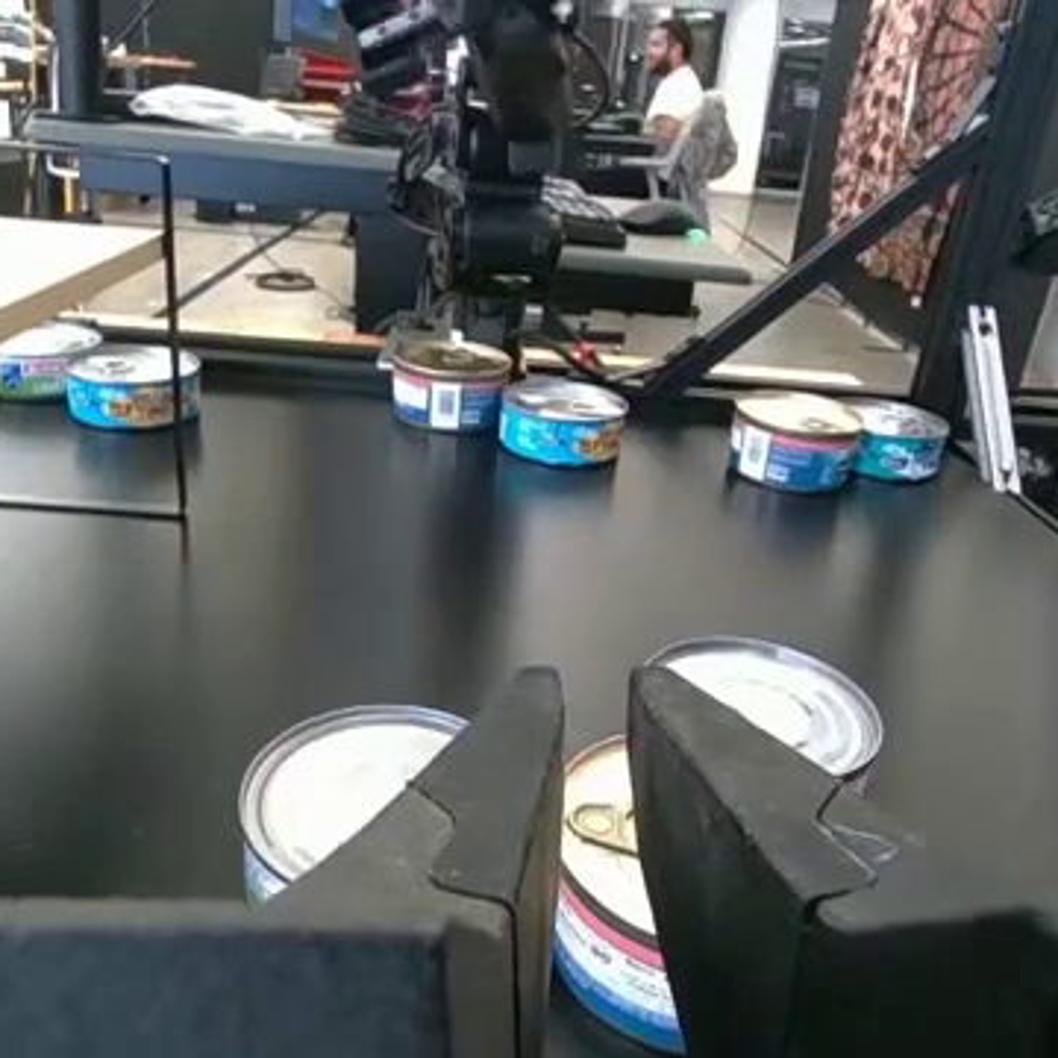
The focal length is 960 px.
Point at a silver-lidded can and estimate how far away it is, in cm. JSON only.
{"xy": [768, 680], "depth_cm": 35.0}
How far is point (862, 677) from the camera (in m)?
0.426
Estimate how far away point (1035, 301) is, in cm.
71.3
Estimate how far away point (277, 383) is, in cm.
72.5
